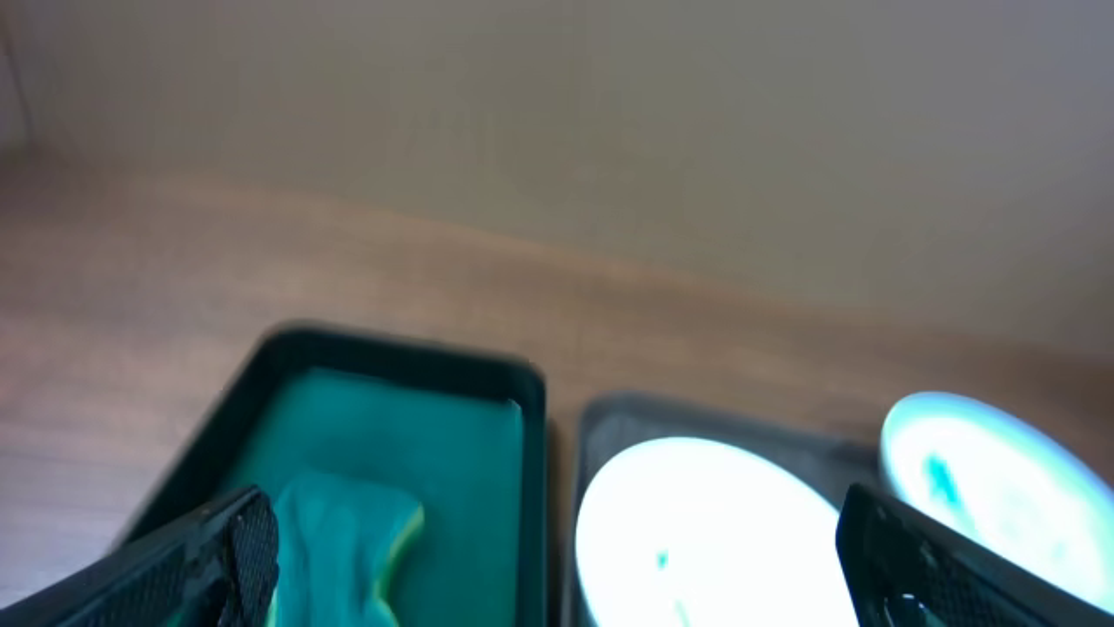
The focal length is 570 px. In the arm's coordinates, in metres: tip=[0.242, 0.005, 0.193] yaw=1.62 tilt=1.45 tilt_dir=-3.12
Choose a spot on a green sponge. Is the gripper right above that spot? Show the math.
Green sponge: at (350, 521)
Where the gripper would land: below the picture
Gap right in the picture ≈ -0.066 m
Gap up in the picture ≈ 0.113 m
Picture right, in the arm's axes = (cos(yaw), sin(yaw)) = (cos(1.62), sin(1.62)) = (-0.049, 0.999)
Picture up, in the arm's axes = (-sin(yaw), cos(yaw)) = (-0.999, -0.049)
Move = gap right × picture right + gap up × picture up = -0.066 × (-0.049, 0.999) + 0.113 × (-0.999, -0.049) = (-0.110, -0.071) m
Target = tip + move = (0.242, 0.005) + (-0.110, -0.071) = (0.132, -0.066) m
Length of the move = √((-0.110)² + (-0.071)²) = 0.131 m
Lined up (within 0.02 m)? 0.131 ≥ 0.02, so no
